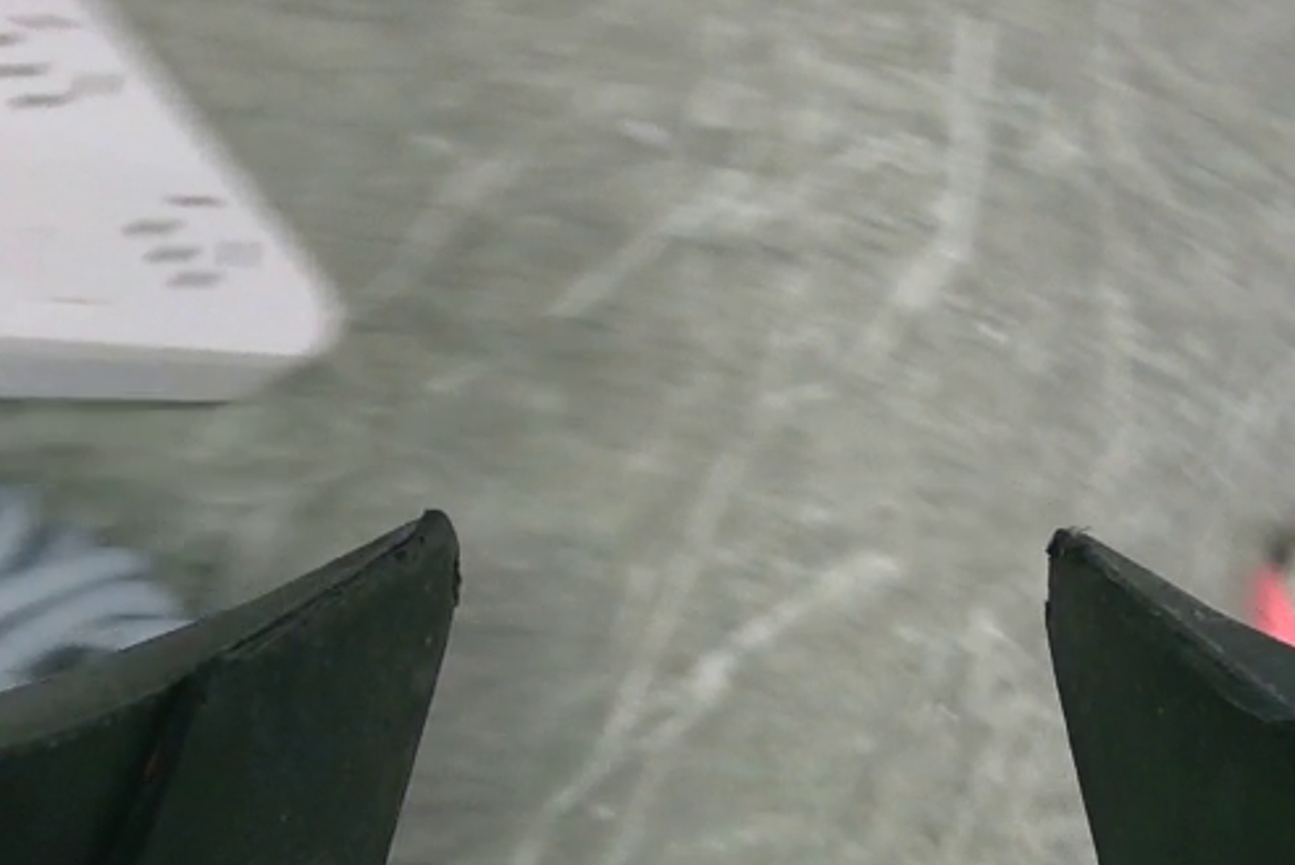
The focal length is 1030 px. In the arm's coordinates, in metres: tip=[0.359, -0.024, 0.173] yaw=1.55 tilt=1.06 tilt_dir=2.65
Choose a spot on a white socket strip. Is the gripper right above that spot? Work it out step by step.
White socket strip: pixel (124, 269)
Where the gripper would land: (391, 493)
Error right in the picture: about -0.067 m
Error up in the picture: about 0.049 m
Picture right, in the arm's axes = (cos(yaw), sin(yaw)) = (cos(1.55), sin(1.55)) = (0.021, 1.000)
Picture up, in the arm's axes = (-sin(yaw), cos(yaw)) = (-1.000, 0.021)
Move = error right * picture right + error up * picture up = -0.067 * (0.021, 1.000) + 0.049 * (-1.000, 0.021) = (-0.050, -0.066) m
New position = tip + move = (0.359, -0.024) + (-0.050, -0.066) = (0.309, -0.090) m
Length of the move = sqrt((-0.050)^2 + (-0.066)^2) = 0.083 m
Lined up (within 0.02 m)? 0.083 >= 0.02, so no
